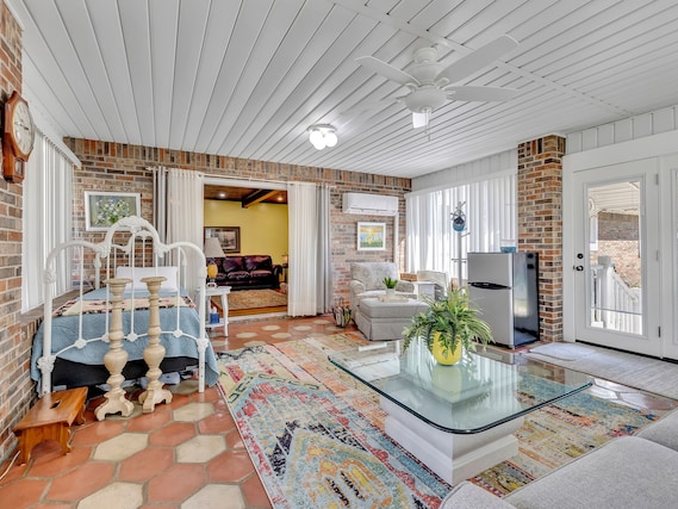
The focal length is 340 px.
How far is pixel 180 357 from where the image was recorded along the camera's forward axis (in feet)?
8.96

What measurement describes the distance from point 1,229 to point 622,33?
370 centimetres

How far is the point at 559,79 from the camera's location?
271 centimetres

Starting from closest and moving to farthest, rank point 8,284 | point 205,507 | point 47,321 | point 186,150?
point 205,507 < point 8,284 < point 47,321 < point 186,150

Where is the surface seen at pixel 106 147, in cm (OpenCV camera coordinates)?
(-291, -134, 426)

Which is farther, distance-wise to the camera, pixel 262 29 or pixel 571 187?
pixel 571 187

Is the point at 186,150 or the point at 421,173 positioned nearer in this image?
the point at 186,150

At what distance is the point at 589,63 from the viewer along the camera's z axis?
2479 millimetres

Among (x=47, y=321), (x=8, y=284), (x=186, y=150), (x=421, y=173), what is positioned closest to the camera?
(x=8, y=284)

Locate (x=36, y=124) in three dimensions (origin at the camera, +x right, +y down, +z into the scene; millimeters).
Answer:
(-2474, -1062, 2774)

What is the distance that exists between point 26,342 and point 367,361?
2211 millimetres

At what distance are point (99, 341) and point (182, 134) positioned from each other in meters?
2.53

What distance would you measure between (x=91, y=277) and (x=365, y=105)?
3830 mm

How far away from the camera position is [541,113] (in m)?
3.41

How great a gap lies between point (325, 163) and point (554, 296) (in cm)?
359

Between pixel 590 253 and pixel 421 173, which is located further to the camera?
pixel 421 173

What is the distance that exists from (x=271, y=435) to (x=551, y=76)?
3250 millimetres

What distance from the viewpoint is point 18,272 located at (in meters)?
1.97

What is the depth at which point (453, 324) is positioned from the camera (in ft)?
6.59

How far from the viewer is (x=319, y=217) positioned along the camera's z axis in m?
5.59

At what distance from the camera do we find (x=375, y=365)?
7.37 ft

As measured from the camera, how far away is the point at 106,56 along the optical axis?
7.68 feet

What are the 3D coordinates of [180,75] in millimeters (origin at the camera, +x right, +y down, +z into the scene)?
(-1212, -1367, 2612)
